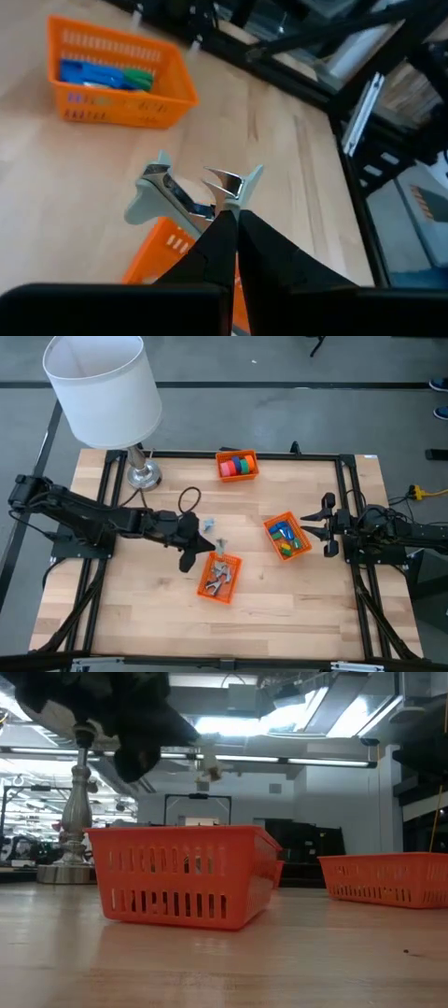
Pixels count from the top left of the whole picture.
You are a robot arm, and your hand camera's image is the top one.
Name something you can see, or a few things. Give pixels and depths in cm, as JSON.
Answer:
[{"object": "grey staple remover", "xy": [170, 200], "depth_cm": 13.6}]

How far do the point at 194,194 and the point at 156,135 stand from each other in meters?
0.087

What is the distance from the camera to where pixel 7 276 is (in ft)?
0.670

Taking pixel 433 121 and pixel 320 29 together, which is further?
pixel 433 121

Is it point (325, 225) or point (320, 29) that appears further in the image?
point (320, 29)

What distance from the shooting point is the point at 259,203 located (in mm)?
375

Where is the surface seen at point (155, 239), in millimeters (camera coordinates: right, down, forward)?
(-51, 54, 223)

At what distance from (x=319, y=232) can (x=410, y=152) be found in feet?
1.392

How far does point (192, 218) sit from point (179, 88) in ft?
0.856

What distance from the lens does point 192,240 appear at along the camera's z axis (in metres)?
0.265

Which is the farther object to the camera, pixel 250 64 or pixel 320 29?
pixel 250 64

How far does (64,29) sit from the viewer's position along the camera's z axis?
0.321 m

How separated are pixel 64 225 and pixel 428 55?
2.588ft

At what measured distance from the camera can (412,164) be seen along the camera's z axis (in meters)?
0.698

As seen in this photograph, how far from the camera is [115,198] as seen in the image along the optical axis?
0.930 ft

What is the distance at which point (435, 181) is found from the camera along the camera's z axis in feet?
9.341

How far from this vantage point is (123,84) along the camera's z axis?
35.9 centimetres

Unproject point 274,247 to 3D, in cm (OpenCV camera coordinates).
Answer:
(1.2, 2.0, 7.6)
